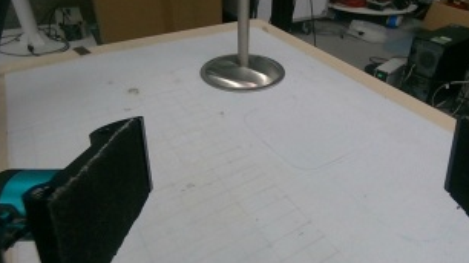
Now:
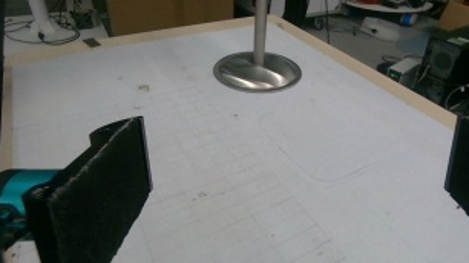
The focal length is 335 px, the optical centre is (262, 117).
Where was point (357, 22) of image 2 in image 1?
[344, 25]
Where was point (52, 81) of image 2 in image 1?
[44, 88]
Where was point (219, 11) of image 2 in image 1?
[208, 18]
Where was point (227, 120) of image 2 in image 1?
[214, 117]
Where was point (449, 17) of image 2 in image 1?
[433, 17]
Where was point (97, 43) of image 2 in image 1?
[87, 51]
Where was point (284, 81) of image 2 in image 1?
[268, 80]
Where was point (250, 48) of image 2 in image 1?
[235, 50]
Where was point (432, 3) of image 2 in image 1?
[417, 5]
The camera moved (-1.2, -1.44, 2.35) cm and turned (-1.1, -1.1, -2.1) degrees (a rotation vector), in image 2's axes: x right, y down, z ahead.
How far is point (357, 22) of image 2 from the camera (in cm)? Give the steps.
In image 1: (344, 25)
Lens distortion: small
Corrected for the turn = (344, 25) rotated by (1.1, 1.1, 2.1) degrees = (355, 21)
Disparity in x = 355 - 357 = -2 px, too small to triangulate
Depth ≈ 293.6 cm
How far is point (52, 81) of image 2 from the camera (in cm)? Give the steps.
In image 1: (44, 88)
Lens distortion: small
Corrected for the turn = (44, 88) rotated by (1.1, 1.1, 2.1) degrees = (54, 74)
Disparity in y = 74 - 81 = -7 px, too small to triangulate
Depth ≈ 50.7 cm
